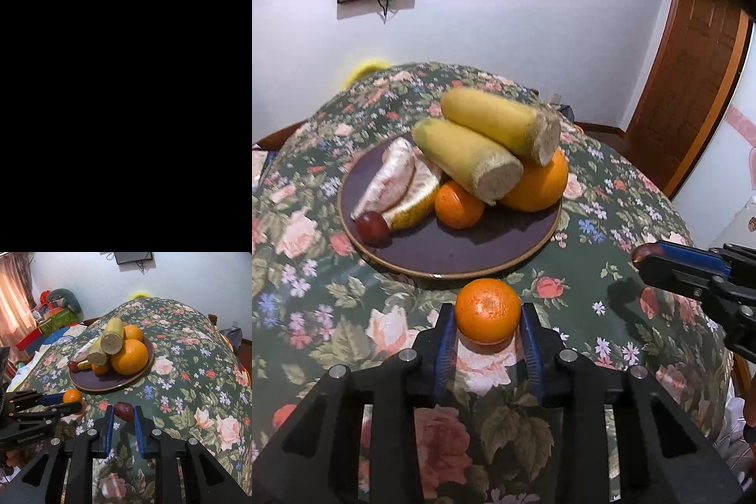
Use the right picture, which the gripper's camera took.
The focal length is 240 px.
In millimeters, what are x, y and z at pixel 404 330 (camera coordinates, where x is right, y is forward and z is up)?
(-58, 127, -47)

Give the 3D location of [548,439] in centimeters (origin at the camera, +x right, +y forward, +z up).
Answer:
(2.6, 9.6, -10.0)

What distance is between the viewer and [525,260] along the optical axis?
170mm

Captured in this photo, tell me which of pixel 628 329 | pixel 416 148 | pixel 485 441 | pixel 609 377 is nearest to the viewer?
pixel 609 377

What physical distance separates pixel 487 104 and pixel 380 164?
12.3 centimetres

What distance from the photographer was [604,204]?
233 millimetres

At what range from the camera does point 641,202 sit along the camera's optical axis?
0.895 feet

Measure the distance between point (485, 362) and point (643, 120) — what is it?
2294mm

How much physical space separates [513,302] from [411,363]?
0.06m

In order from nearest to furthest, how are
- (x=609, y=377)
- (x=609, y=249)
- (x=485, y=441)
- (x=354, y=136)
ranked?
(x=609, y=377), (x=485, y=441), (x=609, y=249), (x=354, y=136)

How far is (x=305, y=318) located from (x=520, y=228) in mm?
170

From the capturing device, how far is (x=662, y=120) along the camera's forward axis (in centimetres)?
142.8

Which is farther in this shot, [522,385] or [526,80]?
[526,80]

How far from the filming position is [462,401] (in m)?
0.11

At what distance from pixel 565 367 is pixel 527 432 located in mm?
61

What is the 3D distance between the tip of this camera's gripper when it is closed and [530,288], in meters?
0.04

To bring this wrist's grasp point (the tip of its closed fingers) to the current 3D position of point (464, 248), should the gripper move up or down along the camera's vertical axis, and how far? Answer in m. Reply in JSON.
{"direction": "up", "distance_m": 0.036}

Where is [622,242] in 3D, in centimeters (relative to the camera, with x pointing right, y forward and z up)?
(10.7, 19.8, 0.8)

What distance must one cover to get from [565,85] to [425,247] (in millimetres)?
1815

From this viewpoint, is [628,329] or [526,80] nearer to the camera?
[628,329]

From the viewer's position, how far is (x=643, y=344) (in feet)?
0.47

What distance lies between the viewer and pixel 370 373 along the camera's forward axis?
0.06 metres

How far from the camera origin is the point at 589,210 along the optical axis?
0.22 meters

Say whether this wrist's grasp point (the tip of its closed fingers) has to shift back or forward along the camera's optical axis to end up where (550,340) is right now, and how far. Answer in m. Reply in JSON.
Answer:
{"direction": "back", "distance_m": 0.041}

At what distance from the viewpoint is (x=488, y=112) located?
142mm

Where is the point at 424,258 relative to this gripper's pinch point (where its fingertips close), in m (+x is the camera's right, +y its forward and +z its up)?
(-0.045, 0.023, 0.029)

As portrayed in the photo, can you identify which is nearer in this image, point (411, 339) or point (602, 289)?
point (411, 339)
